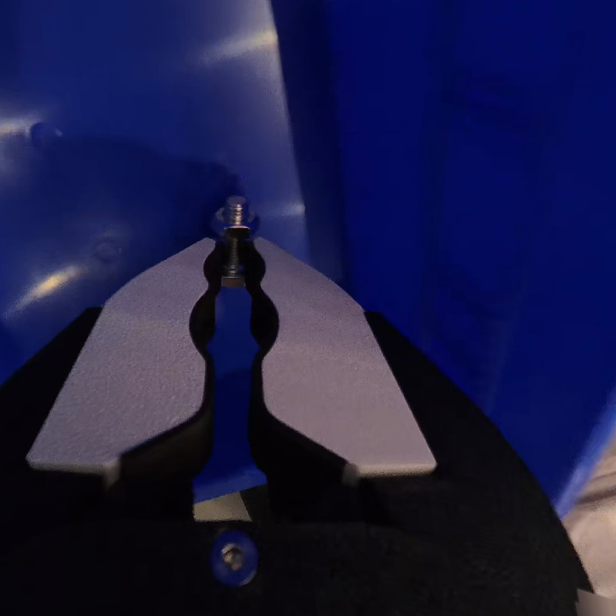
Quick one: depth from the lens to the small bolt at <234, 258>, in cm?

Its depth is about 12.8 cm.

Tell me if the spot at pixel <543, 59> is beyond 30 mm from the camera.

Yep

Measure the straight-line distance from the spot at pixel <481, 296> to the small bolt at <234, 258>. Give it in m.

Looks like 0.069 m.

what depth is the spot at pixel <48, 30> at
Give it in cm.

That's 9.4 cm.

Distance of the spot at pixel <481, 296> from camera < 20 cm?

Yep

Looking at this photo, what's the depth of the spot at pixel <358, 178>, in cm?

The spot at pixel <358, 178> sits about 14.2 cm away.

